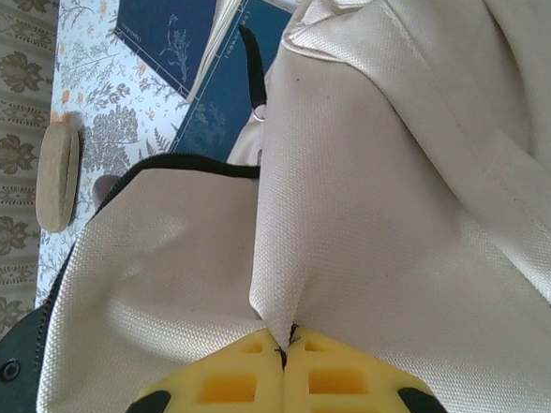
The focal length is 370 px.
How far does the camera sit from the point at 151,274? 0.112 m.
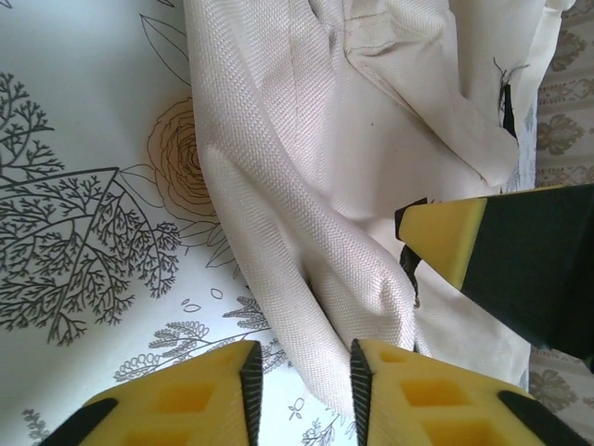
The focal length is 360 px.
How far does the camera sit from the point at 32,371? 0.087 m.
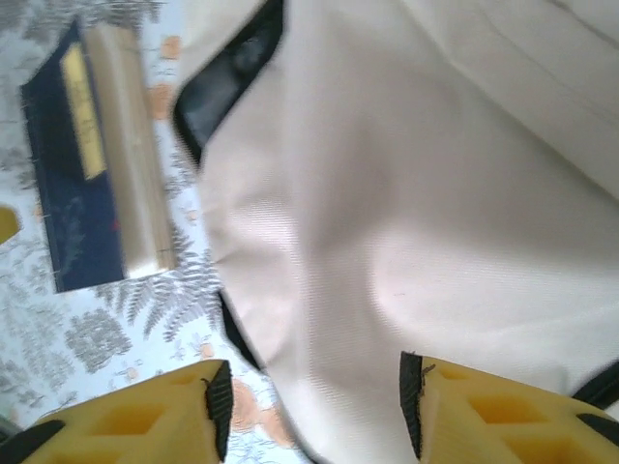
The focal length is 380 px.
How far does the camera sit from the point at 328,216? 0.175 m.
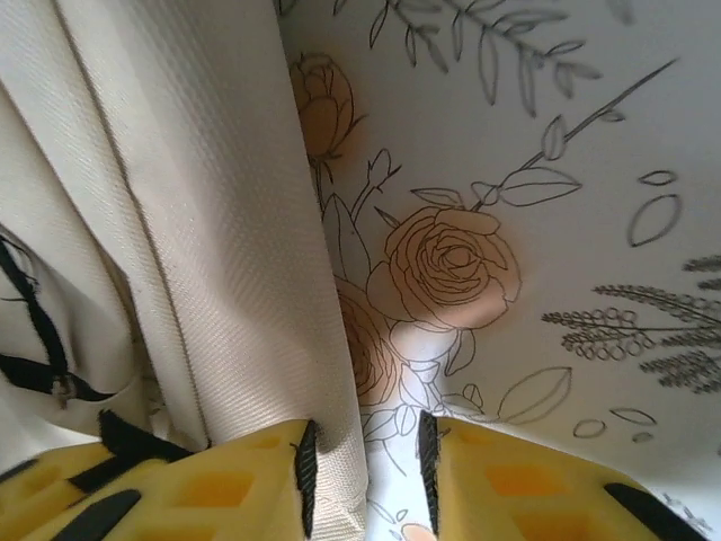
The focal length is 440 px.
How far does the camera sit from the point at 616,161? 0.062 m.
